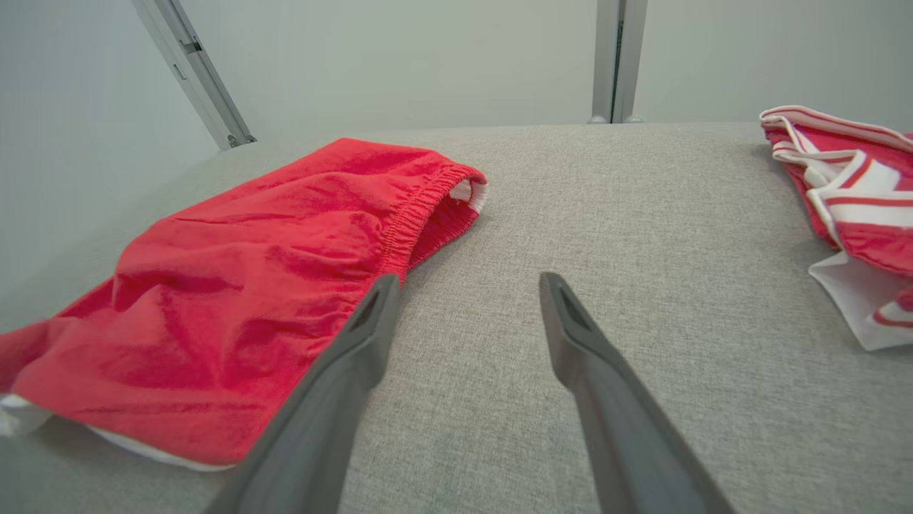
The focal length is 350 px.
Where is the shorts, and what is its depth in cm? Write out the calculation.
Pixel: (250, 286)
Edges: (84, 423), (450, 159)
Size in the image = √((450 - 84)² + (423 - 159)²) = 451 px
True size ≈ 22.9 cm
Distance = focal length · true size / size in the image = 350 · 22.9 / 451 = 17.8 cm
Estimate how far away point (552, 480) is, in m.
0.14
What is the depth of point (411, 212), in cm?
20.6
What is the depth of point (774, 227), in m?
0.20
